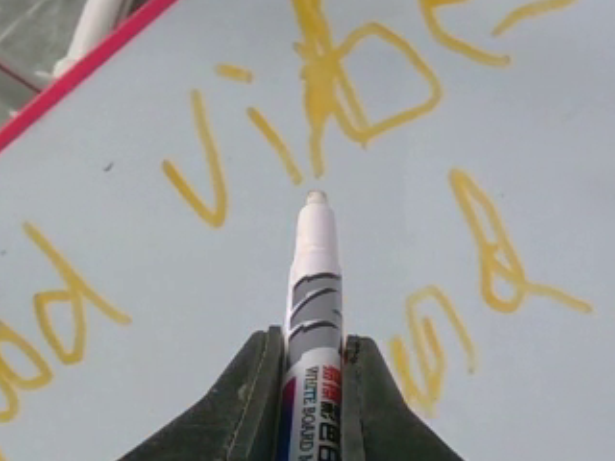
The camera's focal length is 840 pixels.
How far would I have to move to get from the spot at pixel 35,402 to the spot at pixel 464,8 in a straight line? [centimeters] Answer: approximately 21.4 cm
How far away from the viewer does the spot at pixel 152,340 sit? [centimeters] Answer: approximately 31.3 cm
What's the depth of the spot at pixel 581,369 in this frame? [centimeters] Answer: approximately 30.5 cm
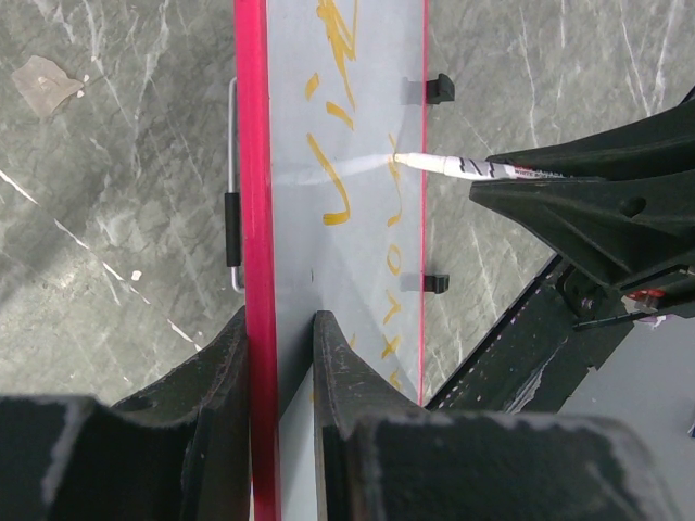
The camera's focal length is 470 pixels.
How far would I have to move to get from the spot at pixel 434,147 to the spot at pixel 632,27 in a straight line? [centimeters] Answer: approximately 25.0 cm
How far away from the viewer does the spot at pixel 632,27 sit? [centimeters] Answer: approximately 47.0 cm
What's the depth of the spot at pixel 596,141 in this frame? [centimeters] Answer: approximately 20.4 cm
